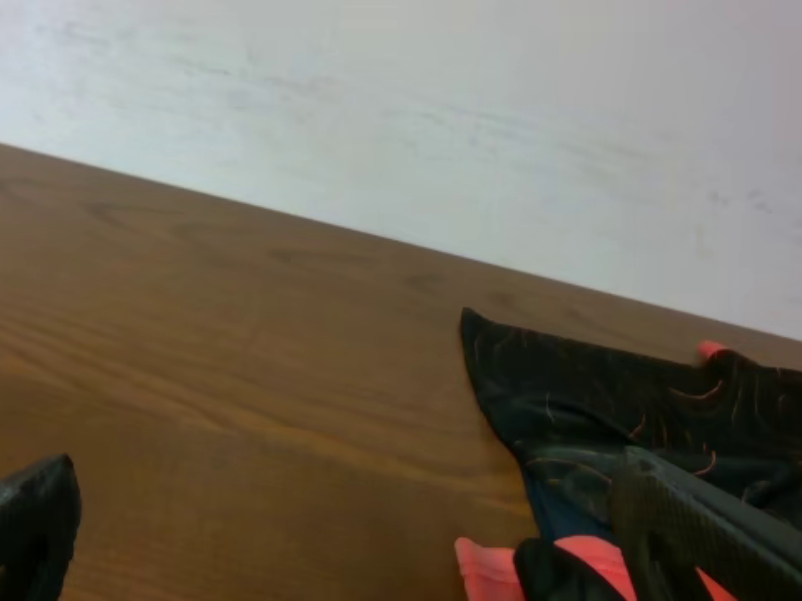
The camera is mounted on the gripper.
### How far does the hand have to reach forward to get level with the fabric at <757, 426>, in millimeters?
243 mm

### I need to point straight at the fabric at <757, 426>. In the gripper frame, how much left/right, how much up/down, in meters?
0.299 m right; 0.173 m down

